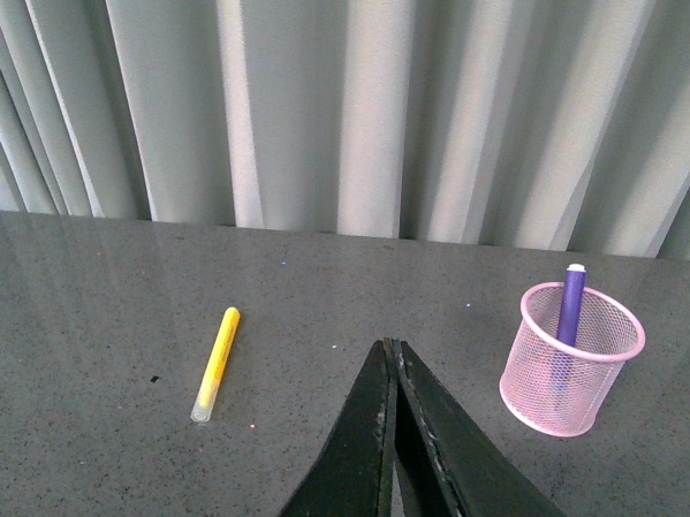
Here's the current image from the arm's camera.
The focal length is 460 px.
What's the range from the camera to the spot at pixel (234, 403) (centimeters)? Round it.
39 cm from the camera.
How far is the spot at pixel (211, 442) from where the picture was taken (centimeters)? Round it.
35 cm from the camera.
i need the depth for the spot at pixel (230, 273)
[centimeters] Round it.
Around 56 cm.
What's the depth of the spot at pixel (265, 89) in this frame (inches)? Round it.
That's 21 in.
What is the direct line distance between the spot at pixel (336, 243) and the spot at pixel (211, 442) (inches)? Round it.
Straight line: 13 in.
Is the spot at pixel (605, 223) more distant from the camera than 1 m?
no
